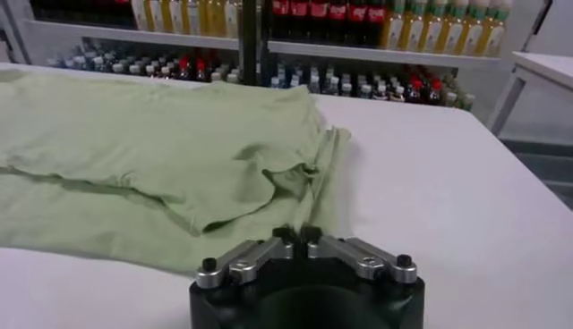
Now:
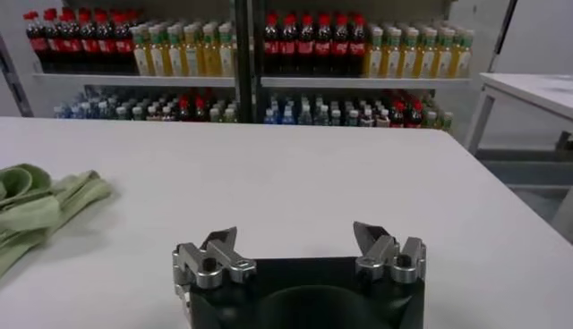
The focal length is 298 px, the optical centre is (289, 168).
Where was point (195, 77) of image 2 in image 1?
[197, 36]
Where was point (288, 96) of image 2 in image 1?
[297, 65]
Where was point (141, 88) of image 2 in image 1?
[139, 44]
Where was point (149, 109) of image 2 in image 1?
[148, 68]
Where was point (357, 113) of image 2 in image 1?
[370, 88]
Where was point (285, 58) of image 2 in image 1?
[295, 21]
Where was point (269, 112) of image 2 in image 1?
[274, 80]
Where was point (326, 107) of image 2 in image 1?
[336, 80]
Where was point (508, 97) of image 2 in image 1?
[542, 81]
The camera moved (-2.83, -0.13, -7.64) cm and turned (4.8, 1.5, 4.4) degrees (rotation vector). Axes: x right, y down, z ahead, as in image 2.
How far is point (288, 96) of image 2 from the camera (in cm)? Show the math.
In image 1: (297, 65)
Lens distortion: small
With the camera's turn undone = (297, 65) rotated by (-4.8, -1.5, -4.4) degrees = (282, 92)
Disparity in x = 282 - 288 = -6 px, too small to triangulate
Estimated depth ≈ 152.1 cm
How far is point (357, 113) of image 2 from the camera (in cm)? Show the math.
In image 1: (370, 88)
Lens distortion: small
With the camera's turn undone = (370, 88) rotated by (-4.8, -1.5, -4.4) degrees = (355, 109)
Disparity in y = 109 - 113 = -4 px, too small to triangulate
Estimated depth ≈ 133.6 cm
